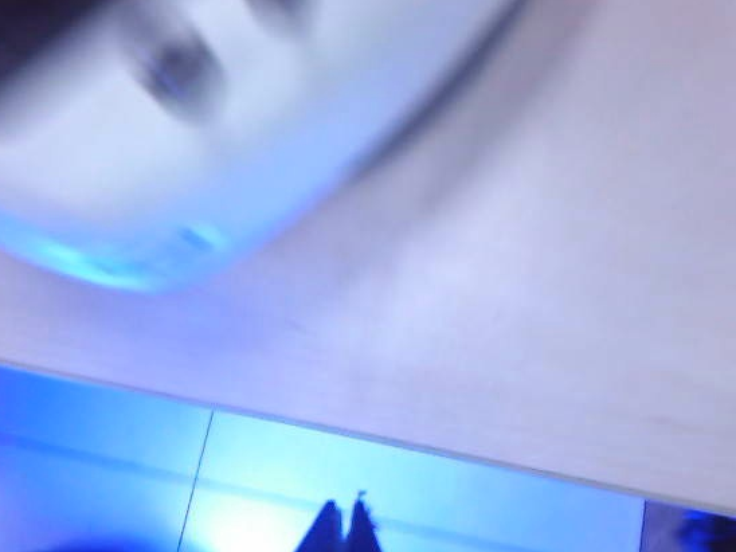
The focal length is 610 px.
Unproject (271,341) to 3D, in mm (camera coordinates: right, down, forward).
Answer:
(-21, 15, 137)

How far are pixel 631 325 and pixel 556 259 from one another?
0.021 m

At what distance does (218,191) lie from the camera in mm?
91

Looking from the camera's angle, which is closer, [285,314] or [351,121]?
[351,121]

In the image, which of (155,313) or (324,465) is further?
(324,465)

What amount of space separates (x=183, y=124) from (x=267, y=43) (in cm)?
1.6

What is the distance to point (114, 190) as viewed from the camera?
0.283 ft

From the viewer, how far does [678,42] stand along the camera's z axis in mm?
135

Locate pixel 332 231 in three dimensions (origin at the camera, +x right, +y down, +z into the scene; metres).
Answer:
(-0.008, -0.010, 0.138)

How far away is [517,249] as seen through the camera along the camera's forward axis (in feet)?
0.438

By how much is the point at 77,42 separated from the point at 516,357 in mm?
98

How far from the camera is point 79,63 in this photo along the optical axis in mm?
83

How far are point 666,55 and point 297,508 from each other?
23.2 cm

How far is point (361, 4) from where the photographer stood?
0.274ft

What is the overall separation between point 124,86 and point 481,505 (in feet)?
0.808

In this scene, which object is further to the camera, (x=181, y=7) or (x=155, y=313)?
(x=155, y=313)

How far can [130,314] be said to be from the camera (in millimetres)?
141

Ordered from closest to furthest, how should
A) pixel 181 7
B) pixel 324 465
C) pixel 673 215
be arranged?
pixel 181 7
pixel 673 215
pixel 324 465

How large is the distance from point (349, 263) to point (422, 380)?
0.030 meters

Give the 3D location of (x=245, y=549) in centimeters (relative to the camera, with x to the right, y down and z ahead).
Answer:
(-5.5, 12.3, 28.0)

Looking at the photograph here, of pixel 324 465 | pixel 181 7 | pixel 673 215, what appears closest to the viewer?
pixel 181 7

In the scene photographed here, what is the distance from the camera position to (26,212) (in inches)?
3.50

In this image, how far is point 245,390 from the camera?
5.36 inches
